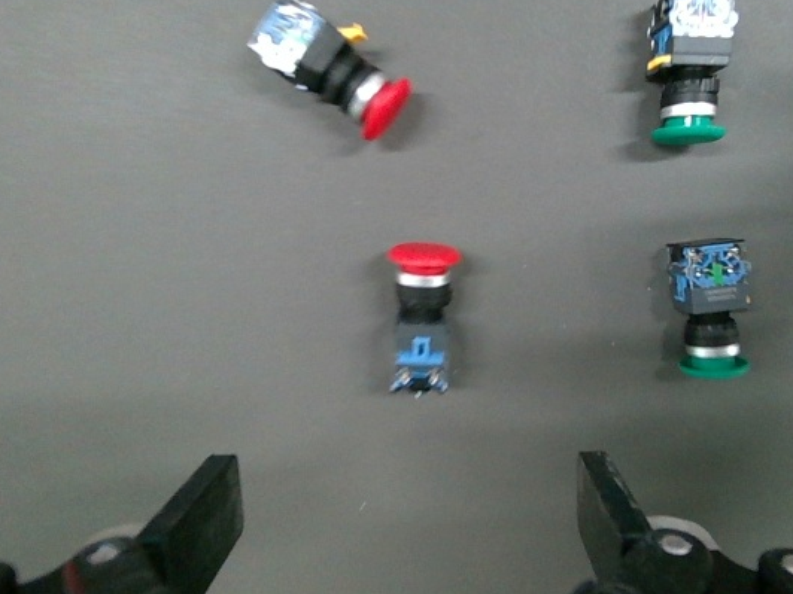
(1) Need the vertical delta between the gripper's pointing axis and the red-capped button @ column 385, row 106 in tool coordinates.
Solution: 13.4 centimetres up.
(2) How far left/right must the TCP travel to sit in line with the red-capped button @ column 385, row 106?
Solution: 2.1 centimetres to the left.
(3) What forward distance along the gripper's axis separates the fingertips from the red-capped button @ column 385, row 106?
Solution: 13.7 centimetres.
